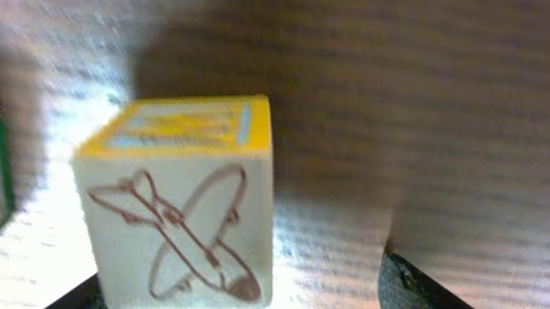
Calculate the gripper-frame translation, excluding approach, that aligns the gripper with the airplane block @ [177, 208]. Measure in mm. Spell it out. Left eleven millimetres / up forty-one millimetres
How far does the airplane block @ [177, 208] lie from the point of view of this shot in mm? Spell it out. Fifty-four millimetres
